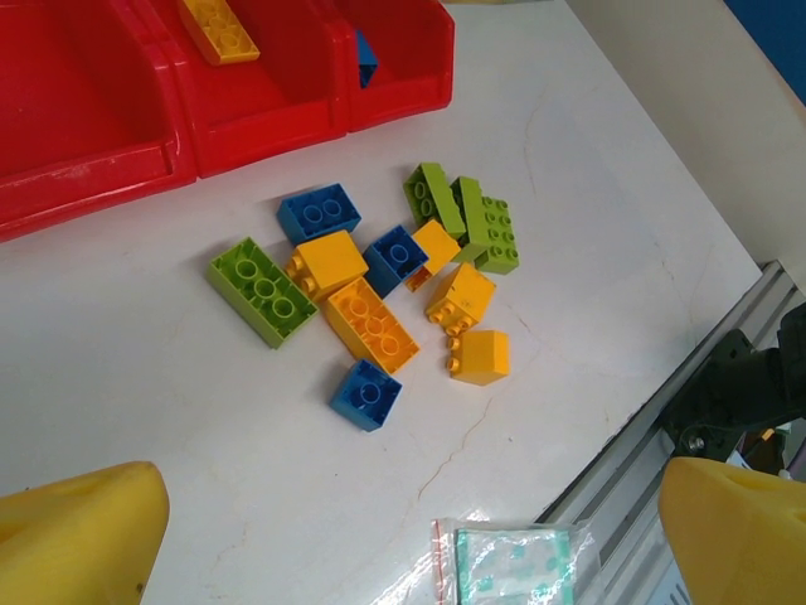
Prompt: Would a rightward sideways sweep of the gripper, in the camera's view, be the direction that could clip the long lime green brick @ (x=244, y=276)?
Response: no

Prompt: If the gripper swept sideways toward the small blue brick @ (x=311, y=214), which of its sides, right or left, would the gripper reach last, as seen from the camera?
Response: left

